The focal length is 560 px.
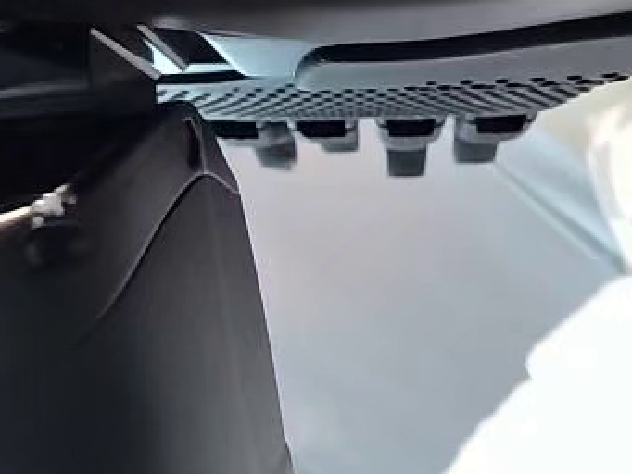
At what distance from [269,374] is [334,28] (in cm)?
6.4

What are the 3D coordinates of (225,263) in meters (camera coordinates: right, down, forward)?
(-0.013, 0.004, 0.080)

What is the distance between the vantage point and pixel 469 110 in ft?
0.32

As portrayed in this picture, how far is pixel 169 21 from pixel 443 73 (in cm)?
3.8

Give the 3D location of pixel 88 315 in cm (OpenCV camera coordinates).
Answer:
(-2.3, 0.8, 5.7)

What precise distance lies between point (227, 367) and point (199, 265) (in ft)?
0.05

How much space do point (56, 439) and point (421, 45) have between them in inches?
2.31

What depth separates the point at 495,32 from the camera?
0.06 meters

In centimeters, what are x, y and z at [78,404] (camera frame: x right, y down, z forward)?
(-2.4, 1.7, 5.8)

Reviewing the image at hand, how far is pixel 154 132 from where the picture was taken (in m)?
0.06

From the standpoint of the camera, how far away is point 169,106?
67mm

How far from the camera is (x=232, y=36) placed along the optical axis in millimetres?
60

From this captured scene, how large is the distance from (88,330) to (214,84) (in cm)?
4.1

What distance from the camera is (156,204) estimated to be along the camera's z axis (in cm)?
6.3

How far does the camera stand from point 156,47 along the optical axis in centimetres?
6.5

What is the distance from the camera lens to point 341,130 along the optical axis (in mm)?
123

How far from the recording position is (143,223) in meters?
0.06
